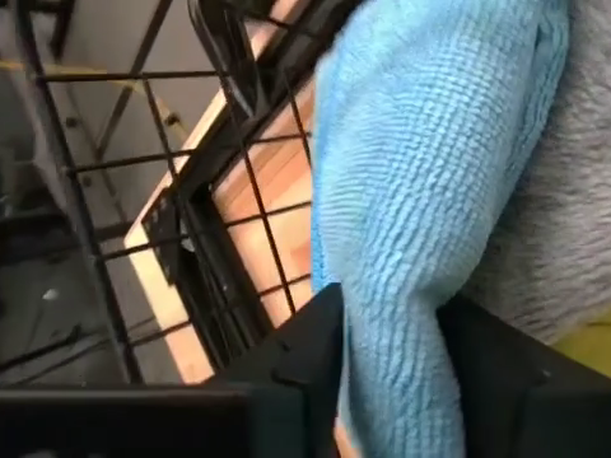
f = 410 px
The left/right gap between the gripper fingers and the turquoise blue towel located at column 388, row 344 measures 0.4 centimeters to the left.
